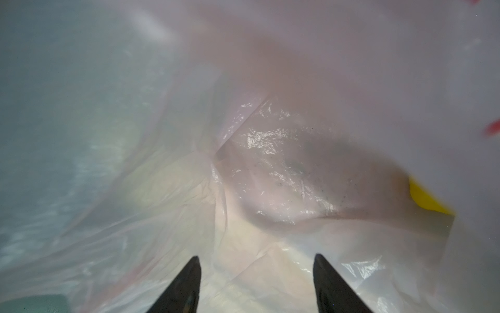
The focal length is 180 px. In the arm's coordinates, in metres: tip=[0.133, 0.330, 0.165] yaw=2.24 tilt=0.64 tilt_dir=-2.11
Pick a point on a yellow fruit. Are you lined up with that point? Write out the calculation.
Yellow fruit: at (426, 199)
Where the gripper would land, going straight down: (280, 216)
Error right in the image ≈ 0.169 m
Error up in the image ≈ 0.025 m
Image right, in the arm's axes = (cos(yaw), sin(yaw)) = (cos(2.24), sin(2.24)) = (-0.620, 0.784)
Image up, in the arm's axes = (-sin(yaw), cos(yaw)) = (-0.784, -0.620)
Move = error right * image right + error up * image up = 0.169 * (-0.620, 0.784) + 0.025 * (-0.784, -0.620) = (-0.124, 0.117) m
Goal = tip + move = (0.133, 0.330) + (-0.124, 0.117) = (0.009, 0.447) m
Distance to move = sqrt((-0.124)^2 + 0.117^2) = 0.170 m
Lined up (within 0.02 m)? 0.170 >= 0.02, so no
